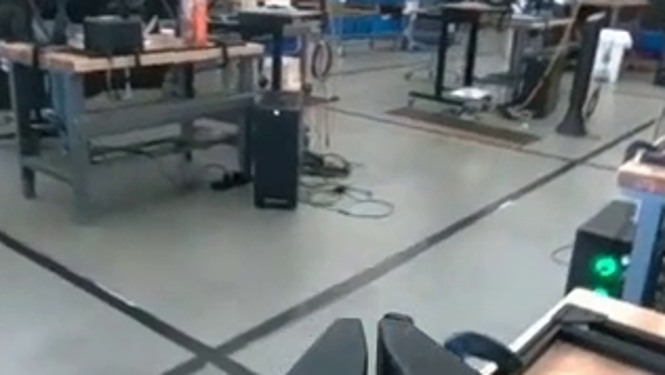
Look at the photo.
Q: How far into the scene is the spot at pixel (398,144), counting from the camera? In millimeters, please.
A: 5439
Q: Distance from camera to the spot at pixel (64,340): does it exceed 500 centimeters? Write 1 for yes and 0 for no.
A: 0
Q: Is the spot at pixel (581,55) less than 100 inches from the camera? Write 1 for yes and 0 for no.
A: 0
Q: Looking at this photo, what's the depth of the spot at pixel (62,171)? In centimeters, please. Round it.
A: 372
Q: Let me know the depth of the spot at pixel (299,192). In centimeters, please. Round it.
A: 424
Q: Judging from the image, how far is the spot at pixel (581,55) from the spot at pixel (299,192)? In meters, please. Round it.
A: 2.92
